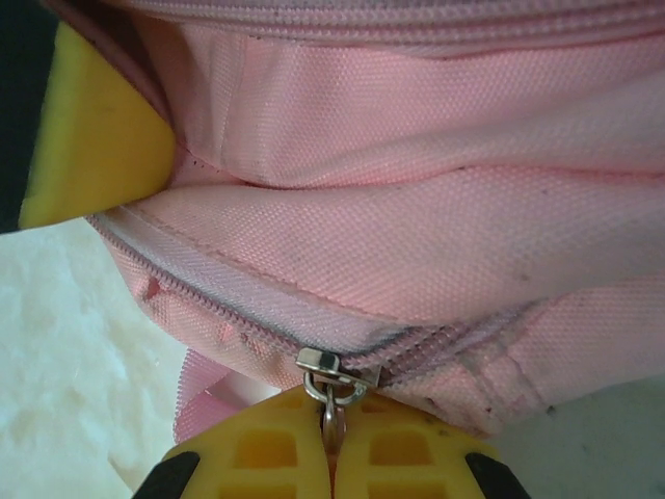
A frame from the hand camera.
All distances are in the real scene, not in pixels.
- Distance (the point at (466, 355), the point at (163, 392)): 11.2 cm
- lens-to-point at (541, 137) distance: 6.0 cm
- camera-to-point at (163, 392) distance: 14.0 cm
- more distant: the point at (151, 281) or the point at (635, 177): The point at (151, 281)
- nearer of the point at (151, 394) and the point at (192, 247): The point at (192, 247)
